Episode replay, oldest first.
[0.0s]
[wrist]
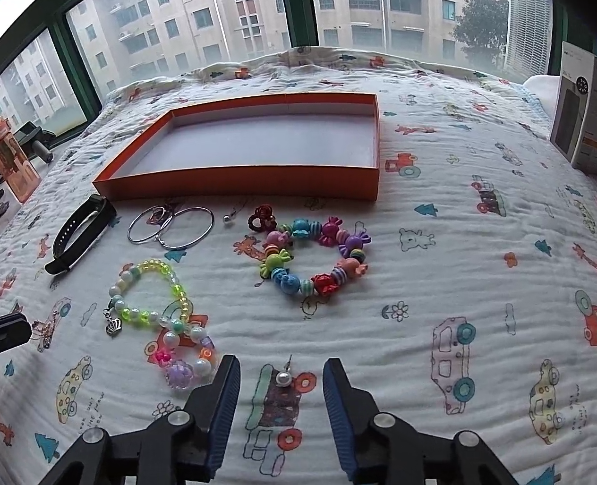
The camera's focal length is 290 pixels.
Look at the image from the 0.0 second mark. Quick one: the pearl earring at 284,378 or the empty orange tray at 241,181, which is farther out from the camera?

The empty orange tray.

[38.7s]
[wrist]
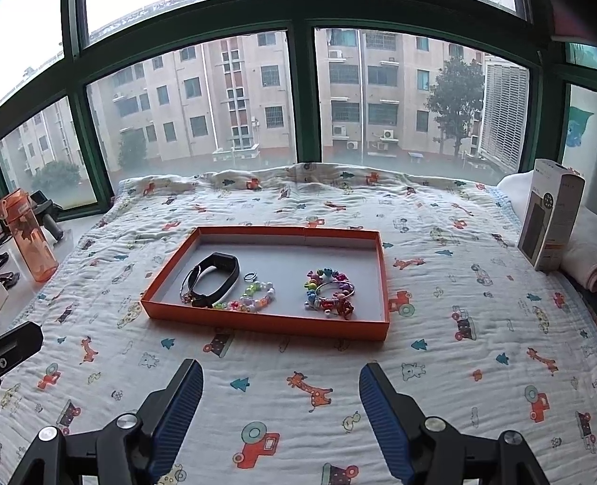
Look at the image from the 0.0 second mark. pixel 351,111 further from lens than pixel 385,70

No.

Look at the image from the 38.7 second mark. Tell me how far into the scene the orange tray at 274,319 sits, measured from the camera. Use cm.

29.7 centimeters.

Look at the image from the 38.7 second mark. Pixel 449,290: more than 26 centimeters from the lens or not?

Yes.

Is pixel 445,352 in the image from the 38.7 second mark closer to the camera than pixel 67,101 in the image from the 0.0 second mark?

Yes.

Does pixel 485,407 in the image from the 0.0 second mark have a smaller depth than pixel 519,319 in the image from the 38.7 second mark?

Yes.

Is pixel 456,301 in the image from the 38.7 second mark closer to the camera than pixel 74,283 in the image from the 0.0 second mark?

No.

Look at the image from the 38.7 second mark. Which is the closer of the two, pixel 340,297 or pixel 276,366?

Pixel 276,366.

